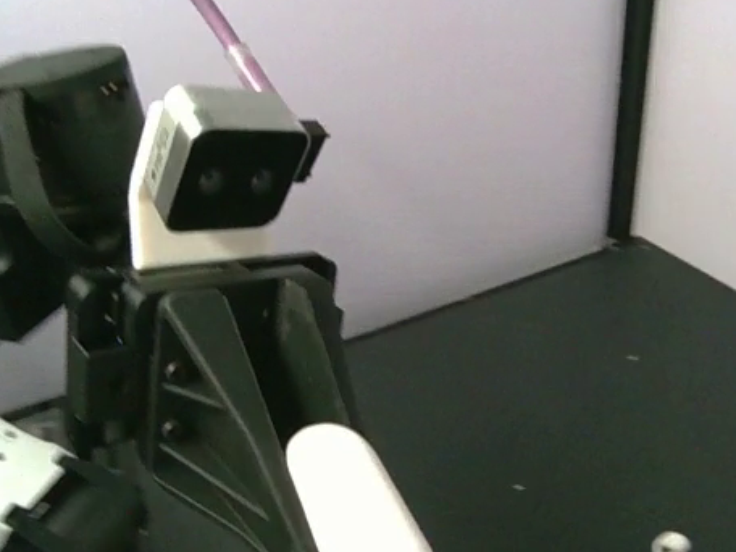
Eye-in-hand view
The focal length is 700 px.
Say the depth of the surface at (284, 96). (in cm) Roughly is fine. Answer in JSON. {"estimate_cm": 74}
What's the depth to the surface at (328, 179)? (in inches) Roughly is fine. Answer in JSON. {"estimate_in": 32}
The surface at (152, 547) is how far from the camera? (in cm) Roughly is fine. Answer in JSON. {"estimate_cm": 61}
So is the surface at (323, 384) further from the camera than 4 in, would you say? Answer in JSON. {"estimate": true}
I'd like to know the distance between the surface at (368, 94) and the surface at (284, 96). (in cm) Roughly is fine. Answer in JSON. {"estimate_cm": 10}
